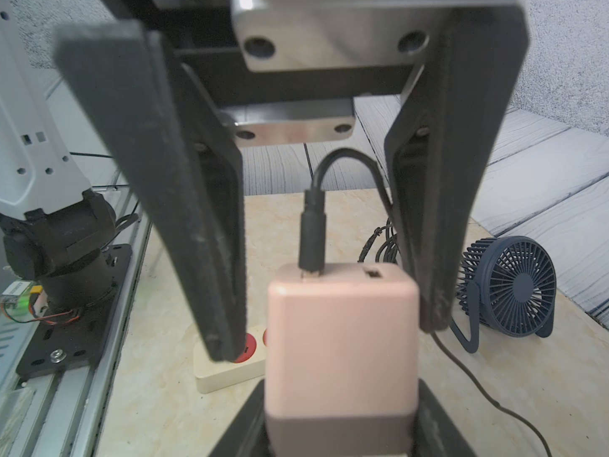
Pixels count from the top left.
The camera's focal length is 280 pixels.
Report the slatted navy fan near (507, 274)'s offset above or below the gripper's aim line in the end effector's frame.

Down by 130 mm.

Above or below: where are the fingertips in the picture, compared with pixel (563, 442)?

Above.

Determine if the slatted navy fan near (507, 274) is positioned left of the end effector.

No.

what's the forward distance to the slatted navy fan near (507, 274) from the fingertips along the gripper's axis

237 mm.

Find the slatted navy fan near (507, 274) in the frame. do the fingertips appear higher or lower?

Lower.

